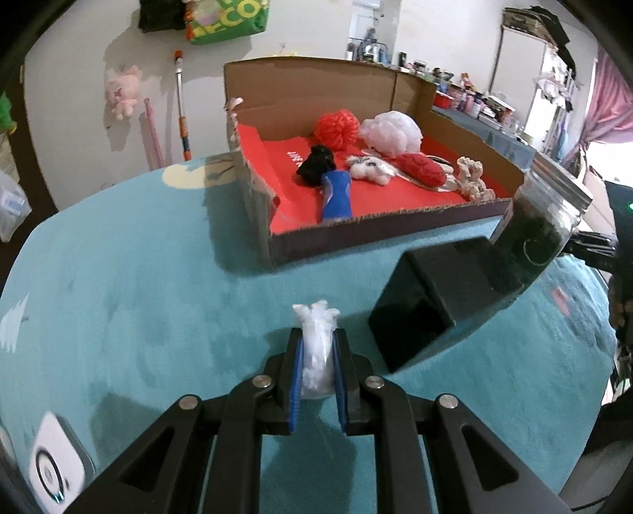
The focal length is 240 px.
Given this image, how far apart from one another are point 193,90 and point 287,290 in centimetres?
116.5

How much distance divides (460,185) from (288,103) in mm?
271

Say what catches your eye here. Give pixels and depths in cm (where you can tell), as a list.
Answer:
- dark-filled glass jar (542, 233)
- cardboard box (309, 99): 29.7 cm
- white fluffy wad (317, 348): 10.9 cm
- black box (443, 293): 8.7 cm
- white pouf (392, 129): 28.5 cm
- red pouf (336, 127): 28.0 cm

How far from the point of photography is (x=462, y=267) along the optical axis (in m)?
0.098

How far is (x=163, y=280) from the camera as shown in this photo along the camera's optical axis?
6.20 inches

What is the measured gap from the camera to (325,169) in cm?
23.1

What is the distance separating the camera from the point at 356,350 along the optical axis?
138 millimetres

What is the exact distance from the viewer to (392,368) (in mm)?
127

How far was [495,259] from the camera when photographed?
0.345 ft

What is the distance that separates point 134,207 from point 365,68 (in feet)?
1.267

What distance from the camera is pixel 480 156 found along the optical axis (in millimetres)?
285

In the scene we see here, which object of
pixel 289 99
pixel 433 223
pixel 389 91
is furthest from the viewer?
pixel 389 91

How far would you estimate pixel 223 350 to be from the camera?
13.0 centimetres

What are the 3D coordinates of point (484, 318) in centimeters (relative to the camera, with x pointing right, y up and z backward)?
(8.7, -2.3, -10.3)

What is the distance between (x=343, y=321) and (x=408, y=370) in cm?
5.2

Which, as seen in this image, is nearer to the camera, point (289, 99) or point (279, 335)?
point (279, 335)

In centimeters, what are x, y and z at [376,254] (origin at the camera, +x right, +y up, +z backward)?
(4.7, 1.6, -19.0)

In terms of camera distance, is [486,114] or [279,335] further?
[486,114]
